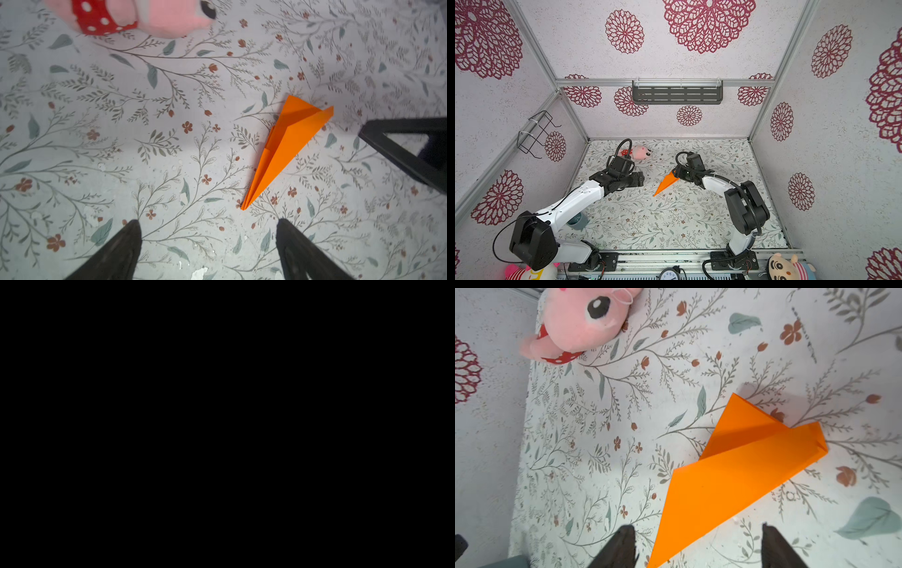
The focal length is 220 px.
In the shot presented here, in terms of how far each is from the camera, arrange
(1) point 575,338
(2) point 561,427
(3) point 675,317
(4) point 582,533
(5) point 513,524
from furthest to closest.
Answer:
(5) point 513,524 > (2) point 561,427 > (4) point 582,533 > (1) point 575,338 > (3) point 675,317

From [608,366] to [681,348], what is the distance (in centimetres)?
14.3

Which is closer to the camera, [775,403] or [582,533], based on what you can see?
[775,403]

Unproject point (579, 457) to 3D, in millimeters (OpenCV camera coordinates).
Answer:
(-152, 41, 370)

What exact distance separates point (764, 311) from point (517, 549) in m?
0.630

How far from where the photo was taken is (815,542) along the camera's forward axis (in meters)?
0.145

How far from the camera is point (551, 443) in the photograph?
45.3cm

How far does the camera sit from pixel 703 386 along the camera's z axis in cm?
21.3

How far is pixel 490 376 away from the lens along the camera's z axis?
0.581 metres

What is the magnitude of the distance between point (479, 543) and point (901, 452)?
791mm

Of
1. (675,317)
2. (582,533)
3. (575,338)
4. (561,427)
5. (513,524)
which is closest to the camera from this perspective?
(675,317)

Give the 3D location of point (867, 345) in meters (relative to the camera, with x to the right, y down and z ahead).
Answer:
(0.119, -0.049, 0.127)

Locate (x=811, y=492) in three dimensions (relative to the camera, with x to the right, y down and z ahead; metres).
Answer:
(0.091, 0.041, 0.147)

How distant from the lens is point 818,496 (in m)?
0.144

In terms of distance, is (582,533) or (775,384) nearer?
(775,384)

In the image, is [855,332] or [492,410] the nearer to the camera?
[855,332]

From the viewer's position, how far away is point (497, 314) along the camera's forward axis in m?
0.582

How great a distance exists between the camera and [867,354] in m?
0.127

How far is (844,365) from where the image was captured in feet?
0.442

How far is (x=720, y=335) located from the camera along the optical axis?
0.202 metres

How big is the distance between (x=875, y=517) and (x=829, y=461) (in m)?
0.036

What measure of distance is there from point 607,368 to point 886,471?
0.328 metres

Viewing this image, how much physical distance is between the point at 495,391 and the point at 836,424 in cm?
71.9
